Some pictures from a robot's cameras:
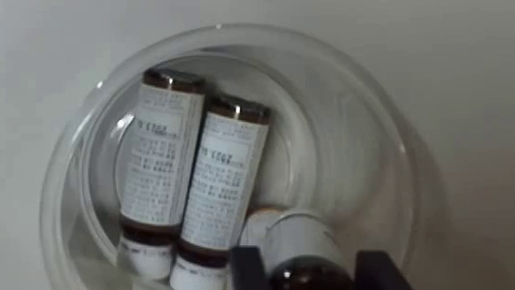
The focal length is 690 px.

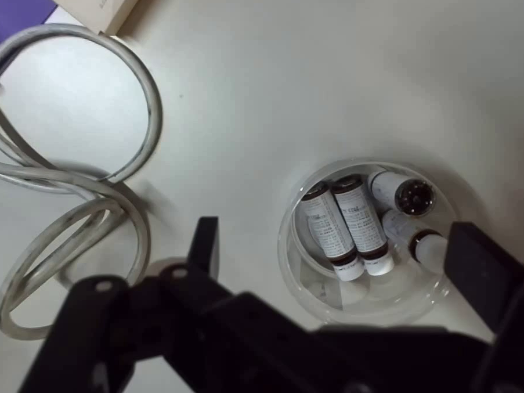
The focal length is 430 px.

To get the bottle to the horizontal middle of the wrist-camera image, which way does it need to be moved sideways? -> left
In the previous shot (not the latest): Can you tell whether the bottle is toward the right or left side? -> left
